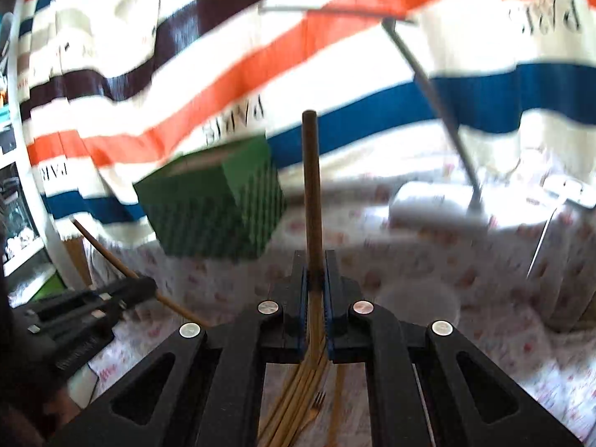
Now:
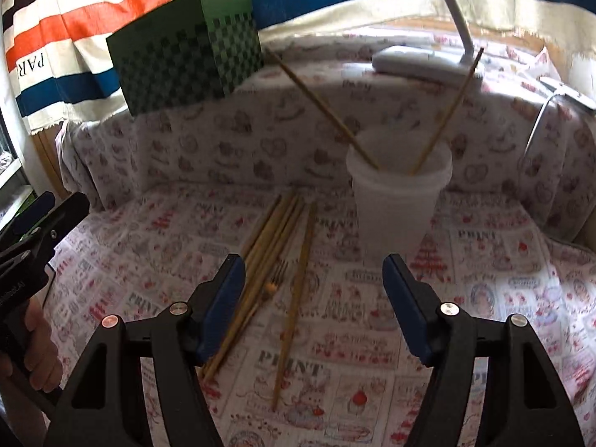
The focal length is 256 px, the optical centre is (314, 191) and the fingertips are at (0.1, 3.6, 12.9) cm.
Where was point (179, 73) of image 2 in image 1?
[211, 234]
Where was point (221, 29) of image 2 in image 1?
[247, 195]
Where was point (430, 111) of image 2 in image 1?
[442, 257]
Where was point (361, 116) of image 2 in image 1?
[381, 269]
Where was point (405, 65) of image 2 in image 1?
[419, 215]
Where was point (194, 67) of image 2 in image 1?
[226, 233]
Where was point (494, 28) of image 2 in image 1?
[501, 173]
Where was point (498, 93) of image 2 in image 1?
[504, 227]
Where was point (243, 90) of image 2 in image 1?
[273, 248]
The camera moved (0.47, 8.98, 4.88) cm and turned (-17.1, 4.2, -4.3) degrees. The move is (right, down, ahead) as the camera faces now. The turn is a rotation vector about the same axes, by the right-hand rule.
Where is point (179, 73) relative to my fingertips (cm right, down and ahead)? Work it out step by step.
In image 1: (211, 234)
Lens distortion: too large to triangulate
Estimated depth ≈ 23.8 cm
Right of the camera ≈ -15.3 cm
Down from the camera ≈ -13.4 cm
Offset = (right, down, depth) − fingertips = (-15.3, -13.4, 23.8) − (0.1, 3.6, 12.9) = (-15.4, -17.0, 10.9) cm
Between the fingers? no
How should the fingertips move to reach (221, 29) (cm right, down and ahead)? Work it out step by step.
In image 1: (247, 195)
Lens distortion: too large to triangulate
Estimated depth ≈ 22.5 cm
Right of the camera ≈ -10.2 cm
Down from the camera ≈ -17.7 cm
Offset = (right, down, depth) − fingertips = (-10.2, -17.7, 22.5) − (0.1, 3.6, 12.9) = (-10.3, -21.3, 9.6) cm
Between the fingers? no
